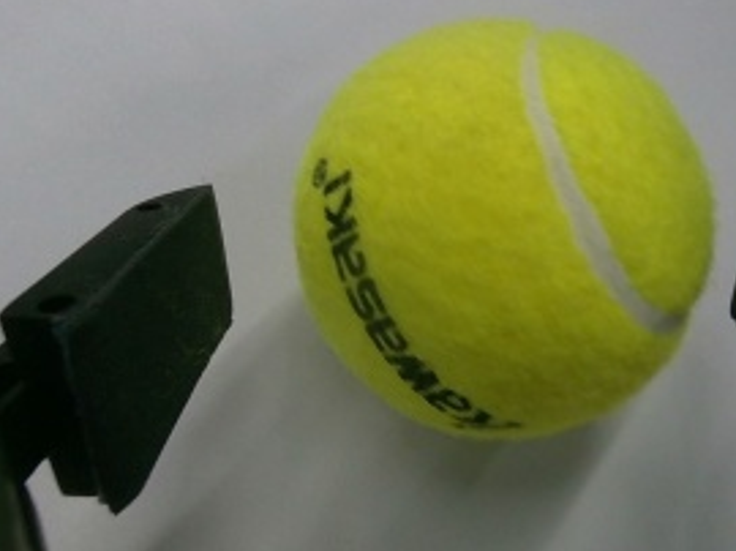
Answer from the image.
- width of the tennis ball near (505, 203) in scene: 6 centimeters.
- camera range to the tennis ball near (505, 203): 7 centimeters.
